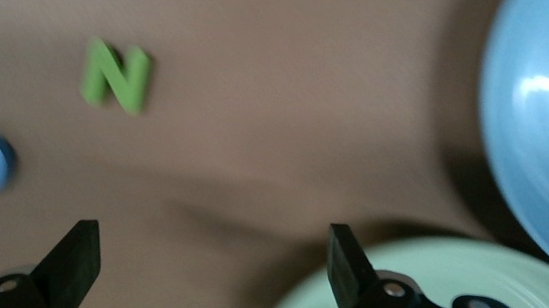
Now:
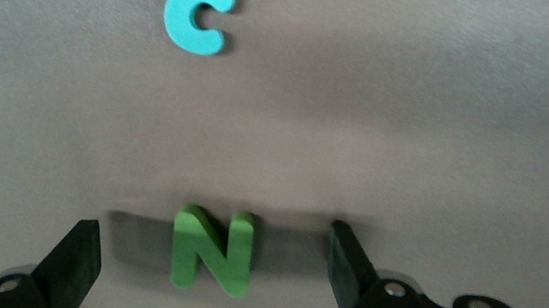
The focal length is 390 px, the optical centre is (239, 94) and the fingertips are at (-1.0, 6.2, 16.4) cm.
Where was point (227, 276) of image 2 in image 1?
[126, 95]
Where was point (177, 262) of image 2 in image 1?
[86, 75]
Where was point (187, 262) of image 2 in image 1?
[94, 77]
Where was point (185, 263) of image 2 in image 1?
[93, 78]
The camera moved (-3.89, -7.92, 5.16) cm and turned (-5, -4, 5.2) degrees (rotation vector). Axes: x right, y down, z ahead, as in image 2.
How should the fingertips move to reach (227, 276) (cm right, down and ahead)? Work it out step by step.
Match in image 1: (126, 95)
Lens distortion: small
With the camera's turn undone = (126, 95) rotated by (5, 4, -5.2) degrees = (154, 70)
Disparity in y = 70 - 276 = -206 px
Pixels from centre = 70 - 94 = -24 px
Depth = (focal length * move down - pixels from centre * move ahead) / disparity = (390 * (-7.92) - (-24) * 5.16) / (-206) = (-3088.8 - (-123.84)) / (-206) = -2964.96 / (-206) = 14.4 cm
Right of the camera = (x - centre x) * depth / focal length = (227 - 239) * 14.4 / 390 = -0.4 cm
Down from the camera = (y - centre y) * depth / focal length = (276 - 94) * 14.4 / 390 = 6.7 cm
Offset = (right, down, depth) - fingertips = (-0.4, 6.7, 14.4) - (-1.0, 6.2, 16.4) = (0.6, 0.5, -2.0) cm
Between the fingers? yes
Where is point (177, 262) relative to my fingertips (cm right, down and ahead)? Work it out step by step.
Match in image 1: (86, 75)
Lens distortion: small
With the camera's turn undone = (86, 75) rotated by (5, 4, -5.2) degrees = (113, 54)
Disparity in y = 54 - 262 = -208 px
Pixels from centre = 54 - 94 = -40 px
Depth = (focal length * move down - pixels from centre * move ahead) / disparity = (390 * (-7.92) - (-40) * 5.16) / (-208) = (-3088.8 - (-206.4)) / (-208) = -2882.4 / (-208) = 13.9 cm
Right of the camera = (x - centre x) * depth / focal length = (177 - 239) * 13.9 / 390 = -2.2 cm
Down from the camera = (y - centre y) * depth / focal length = (262 - 94) * 13.9 / 390 = 6.0 cm
Offset = (right, down, depth) - fingertips = (-2.2, 6.0, 13.9) - (-1.0, 6.2, 16.4) = (-1.2, -0.2, -2.5) cm
Between the fingers? maybe
